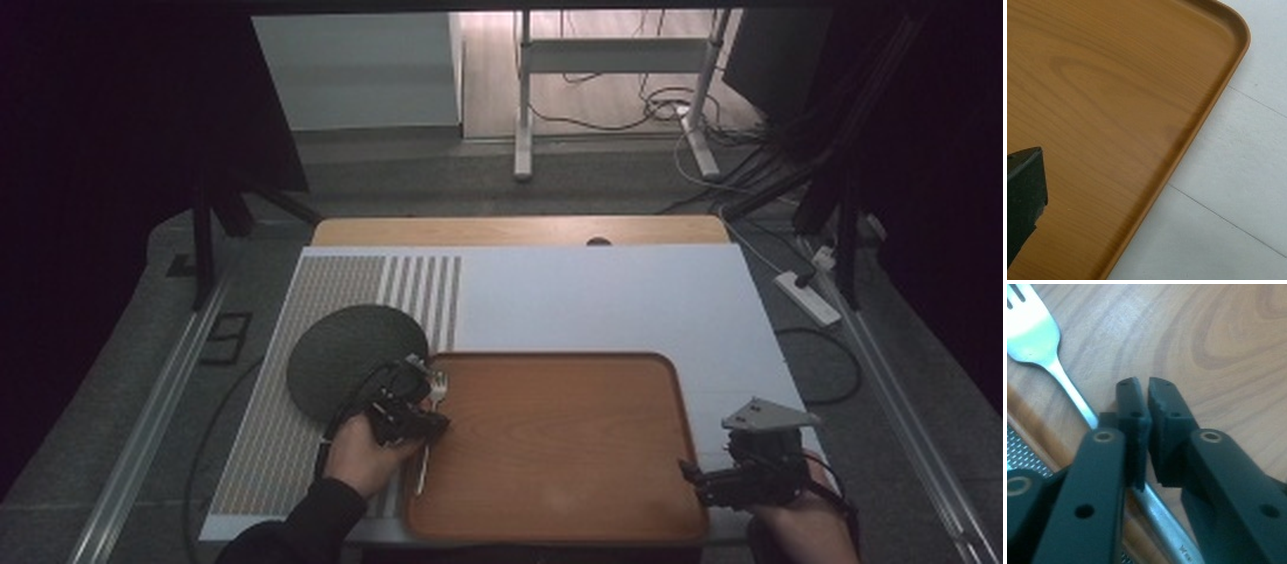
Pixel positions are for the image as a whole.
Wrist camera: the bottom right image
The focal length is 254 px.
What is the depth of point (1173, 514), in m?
0.109
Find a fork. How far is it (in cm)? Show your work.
Pixel: (1027, 333)
Opposite edges: (1019, 361), (1060, 333)
Apparent size = sqrt((1060 - 1019)**2 + (361 - 333)**2) = 50 px
Actual size ~ 2.0 cm
Distance from the camera = focal length * actual size / apparent size = 254 * 2.0 / 50 = 10.2 cm
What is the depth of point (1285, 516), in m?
0.050
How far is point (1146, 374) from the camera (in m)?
0.111
